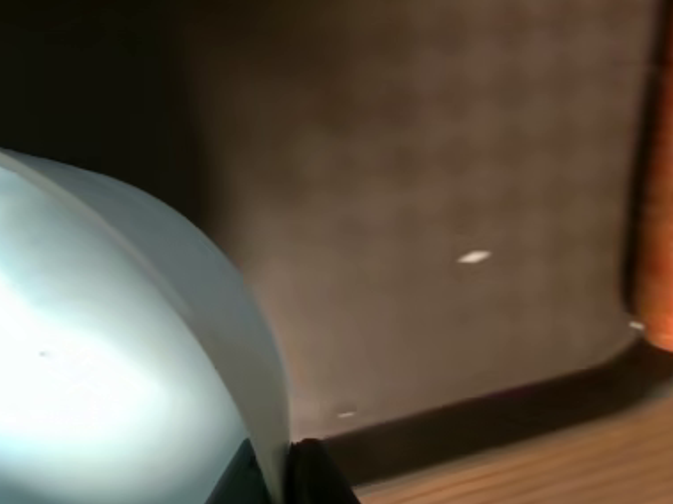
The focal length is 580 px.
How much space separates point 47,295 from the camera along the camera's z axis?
0.125 meters

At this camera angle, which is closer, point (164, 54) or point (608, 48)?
point (164, 54)

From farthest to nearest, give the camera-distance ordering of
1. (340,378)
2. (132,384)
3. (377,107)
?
1. (340,378)
2. (377,107)
3. (132,384)

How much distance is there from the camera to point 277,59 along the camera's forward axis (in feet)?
0.502

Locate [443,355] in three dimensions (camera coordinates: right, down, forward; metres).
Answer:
(0.035, 0.035, 0.196)

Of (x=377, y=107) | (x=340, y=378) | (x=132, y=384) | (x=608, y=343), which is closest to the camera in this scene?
(x=132, y=384)

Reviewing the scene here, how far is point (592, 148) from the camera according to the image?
0.191m

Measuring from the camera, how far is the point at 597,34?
18.1 centimetres

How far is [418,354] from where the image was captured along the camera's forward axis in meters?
0.193

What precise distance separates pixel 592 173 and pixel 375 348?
0.293 feet

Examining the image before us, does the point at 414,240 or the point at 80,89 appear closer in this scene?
the point at 80,89

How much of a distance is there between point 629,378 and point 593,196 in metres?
0.068

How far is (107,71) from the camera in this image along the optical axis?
5.50 inches

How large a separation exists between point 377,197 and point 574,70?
71 millimetres

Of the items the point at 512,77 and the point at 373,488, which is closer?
the point at 512,77

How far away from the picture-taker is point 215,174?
0.156 m

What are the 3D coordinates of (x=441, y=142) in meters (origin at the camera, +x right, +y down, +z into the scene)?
(0.030, -0.032, 0.175)

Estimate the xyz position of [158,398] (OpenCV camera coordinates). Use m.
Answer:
(-0.041, 0.034, 0.128)

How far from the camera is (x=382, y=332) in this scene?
0.186 metres

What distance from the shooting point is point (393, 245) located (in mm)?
179

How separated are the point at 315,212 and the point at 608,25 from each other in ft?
0.341

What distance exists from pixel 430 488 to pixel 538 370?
58 mm

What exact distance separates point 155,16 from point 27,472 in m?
0.116
